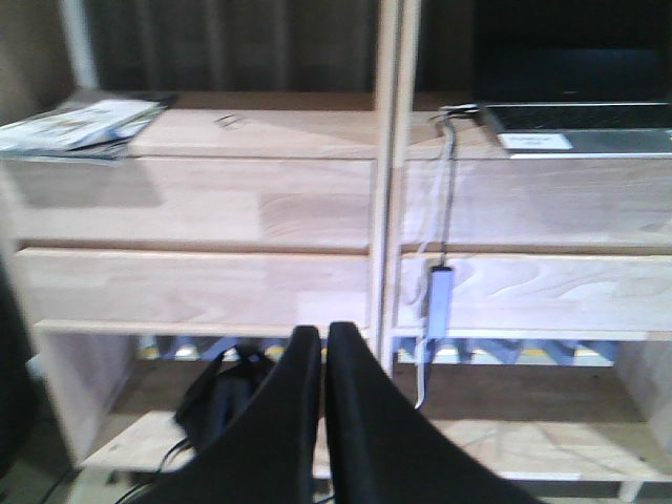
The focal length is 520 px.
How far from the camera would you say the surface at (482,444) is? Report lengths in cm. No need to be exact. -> 107
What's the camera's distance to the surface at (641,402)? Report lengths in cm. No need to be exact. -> 113
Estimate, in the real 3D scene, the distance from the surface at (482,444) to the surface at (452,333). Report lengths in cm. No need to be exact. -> 38
